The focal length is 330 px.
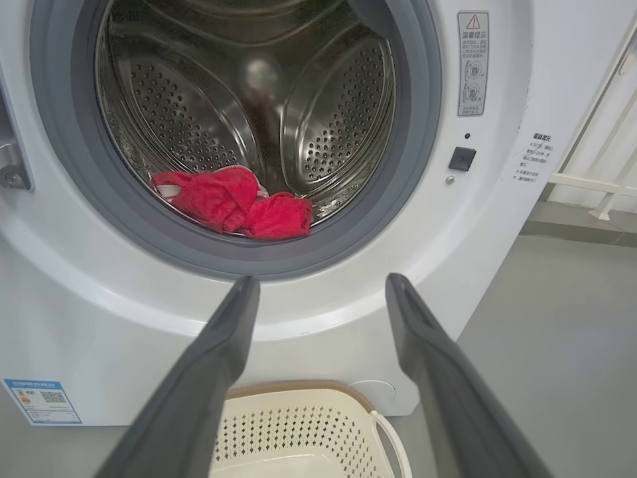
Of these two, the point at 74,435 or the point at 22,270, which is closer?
the point at 22,270

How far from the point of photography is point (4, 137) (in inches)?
9.19

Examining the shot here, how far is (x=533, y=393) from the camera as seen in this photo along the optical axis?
62.8 cm

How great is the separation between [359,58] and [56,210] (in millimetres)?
419

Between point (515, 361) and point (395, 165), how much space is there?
24.54 inches

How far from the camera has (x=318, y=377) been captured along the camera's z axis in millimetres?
432

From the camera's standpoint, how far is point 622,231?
1.270 m

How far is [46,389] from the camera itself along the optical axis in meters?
0.386

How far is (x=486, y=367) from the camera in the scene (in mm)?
664

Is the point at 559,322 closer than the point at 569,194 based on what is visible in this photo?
Yes

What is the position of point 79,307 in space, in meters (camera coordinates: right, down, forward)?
(-0.239, 0.069, 0.320)

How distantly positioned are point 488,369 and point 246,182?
62.2cm

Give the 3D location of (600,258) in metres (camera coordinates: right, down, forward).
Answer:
(1.023, 0.072, 1.130)

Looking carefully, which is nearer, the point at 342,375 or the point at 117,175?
the point at 117,175

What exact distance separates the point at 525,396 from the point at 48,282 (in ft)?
2.557

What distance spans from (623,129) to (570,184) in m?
0.276

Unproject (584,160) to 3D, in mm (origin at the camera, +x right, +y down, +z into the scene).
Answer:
(1128, -330, 1311)

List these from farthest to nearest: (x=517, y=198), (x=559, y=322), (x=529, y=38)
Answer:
(x=559, y=322) → (x=517, y=198) → (x=529, y=38)

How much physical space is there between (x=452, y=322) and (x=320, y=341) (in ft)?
0.550

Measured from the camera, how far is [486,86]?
0.266 m

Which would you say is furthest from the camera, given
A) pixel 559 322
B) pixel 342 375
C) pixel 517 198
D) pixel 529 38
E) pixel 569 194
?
pixel 569 194

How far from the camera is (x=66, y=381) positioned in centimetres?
38.1

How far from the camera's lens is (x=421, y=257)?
35.2 cm
